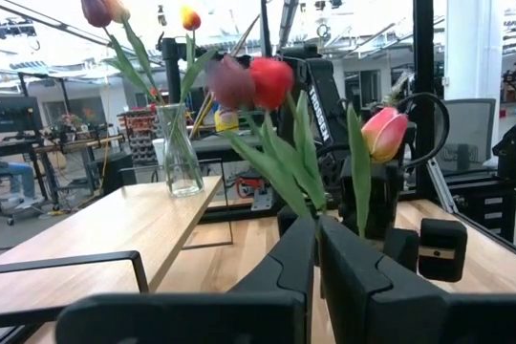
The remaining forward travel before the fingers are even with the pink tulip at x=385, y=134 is 0.185 meters.
